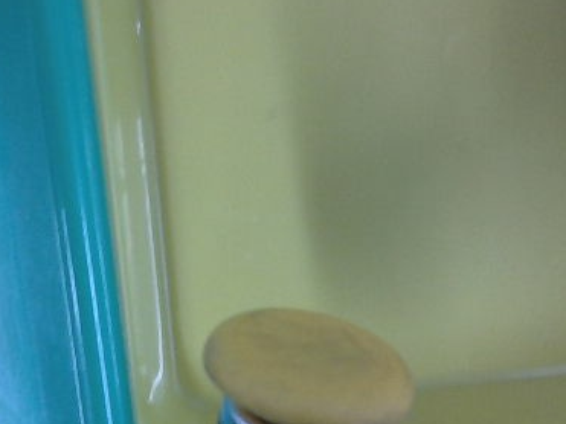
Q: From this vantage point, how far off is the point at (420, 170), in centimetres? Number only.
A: 25.4
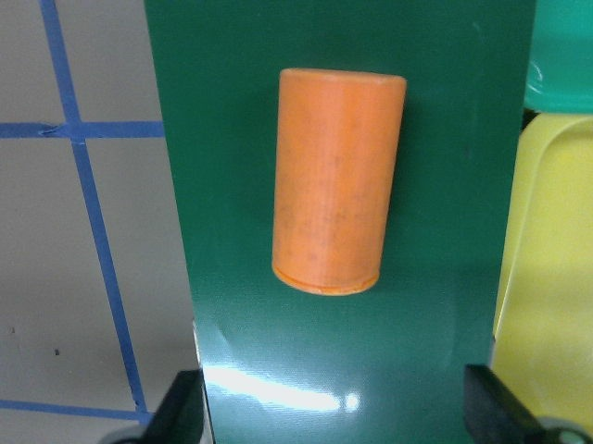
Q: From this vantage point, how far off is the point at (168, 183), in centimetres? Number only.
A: 27.8
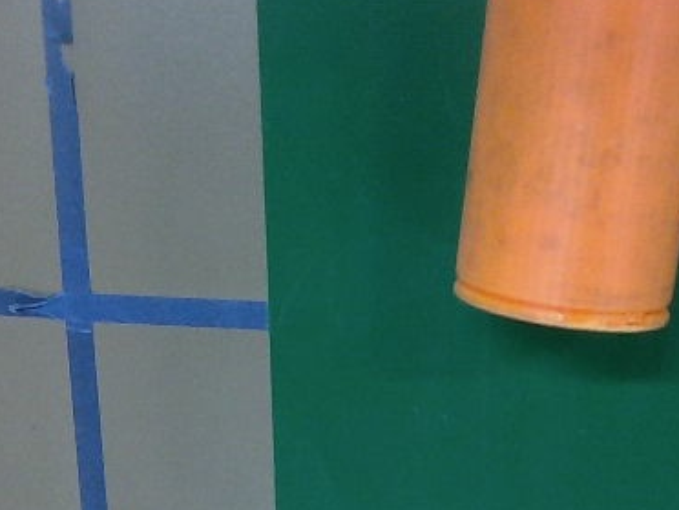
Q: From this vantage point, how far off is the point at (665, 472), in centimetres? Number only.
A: 19.5
